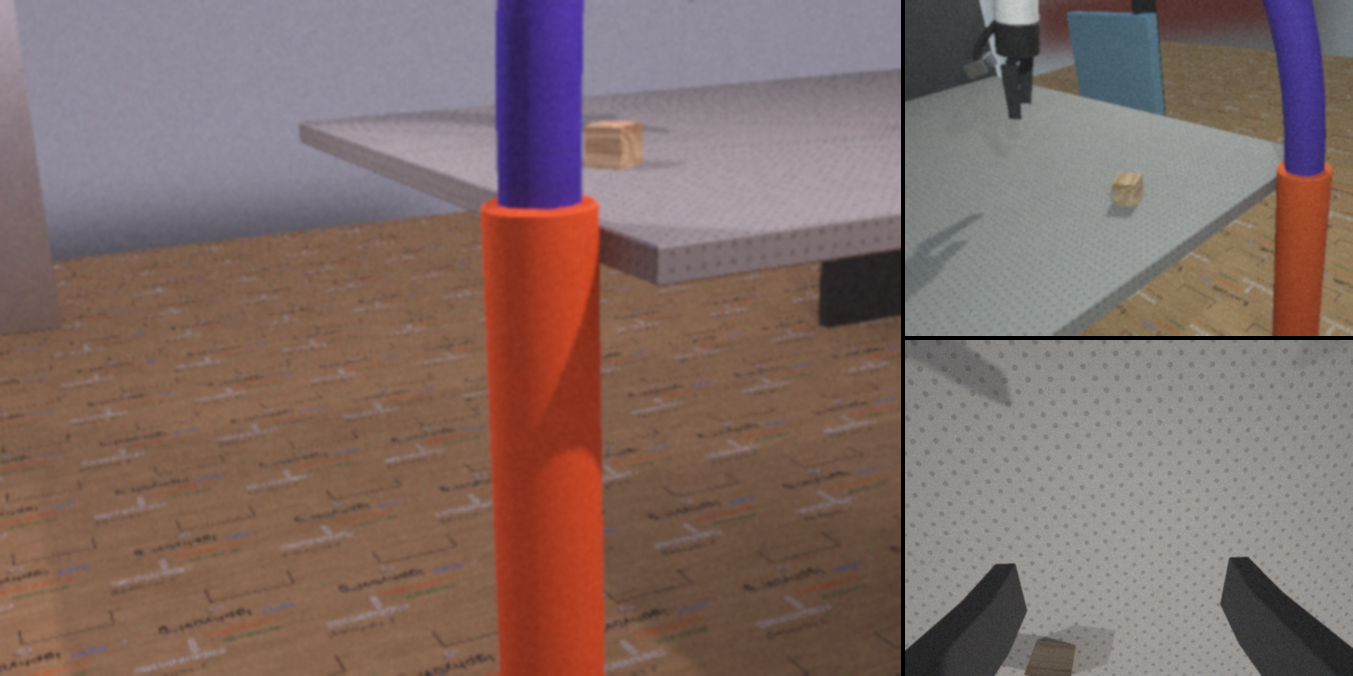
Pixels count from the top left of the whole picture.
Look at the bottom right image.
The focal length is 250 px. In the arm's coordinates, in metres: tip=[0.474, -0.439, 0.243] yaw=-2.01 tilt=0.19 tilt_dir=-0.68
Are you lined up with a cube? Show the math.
Cube: at (1050, 659)
Spot straight below the gripper: (1114, 494)
Offset right in the picture ≈ -0.067 m
Offset up in the picture ≈ -0.159 m
Picture right, in the arm's axes = (cos(yaw), sin(yaw)) = (cos(-2.01), sin(-2.01)) = (-0.425, -0.905)
Picture up, in the arm's axes = (-sin(yaw), cos(yaw)) = (0.905, -0.425)
Move = offset right × picture right + offset up × picture up = -0.067 × (-0.425, -0.905) + (-0.159) × (0.905, -0.425) = (-0.115, 0.128) m
Goal = tip + move = (0.474, -0.439) + (-0.115, 0.128) = (0.359, -0.311) m
Length of the move = √((-0.115)² + 0.128²) = 0.172 m
Lined up (within 0.02 m)? 0.172 ≥ 0.02, so no
